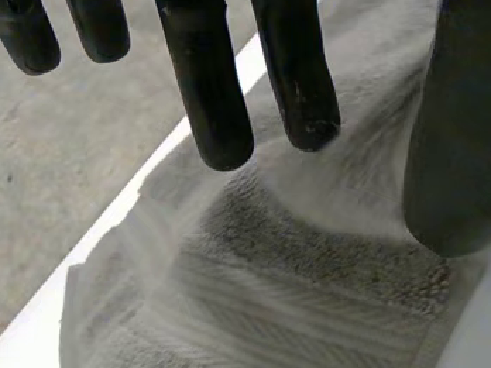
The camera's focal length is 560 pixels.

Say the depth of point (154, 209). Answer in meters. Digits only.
0.409

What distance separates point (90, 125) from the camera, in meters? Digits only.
0.638

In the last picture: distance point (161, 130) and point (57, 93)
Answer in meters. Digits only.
0.122

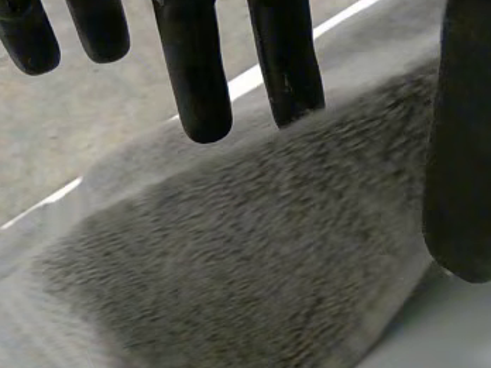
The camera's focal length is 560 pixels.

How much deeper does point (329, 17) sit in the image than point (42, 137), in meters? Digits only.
0.105

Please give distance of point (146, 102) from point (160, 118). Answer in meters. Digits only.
0.025

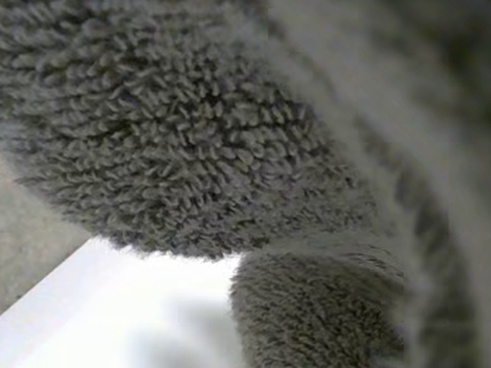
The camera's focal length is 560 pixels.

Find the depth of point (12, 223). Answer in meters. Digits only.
0.496

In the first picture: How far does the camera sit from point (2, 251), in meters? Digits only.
0.602

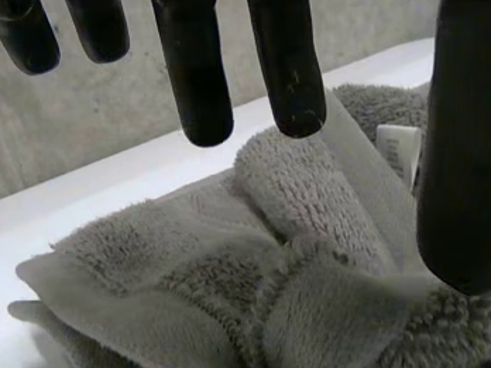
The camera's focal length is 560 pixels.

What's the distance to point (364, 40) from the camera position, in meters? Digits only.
0.869

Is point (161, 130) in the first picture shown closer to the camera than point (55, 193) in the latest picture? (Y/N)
N

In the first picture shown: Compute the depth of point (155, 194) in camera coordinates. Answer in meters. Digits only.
0.415

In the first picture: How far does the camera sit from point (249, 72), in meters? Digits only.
0.617

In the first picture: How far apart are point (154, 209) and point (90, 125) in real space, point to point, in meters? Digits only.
0.267

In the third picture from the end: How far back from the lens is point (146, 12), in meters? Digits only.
0.636

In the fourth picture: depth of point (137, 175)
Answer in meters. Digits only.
0.561

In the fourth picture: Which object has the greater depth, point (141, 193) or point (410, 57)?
point (410, 57)

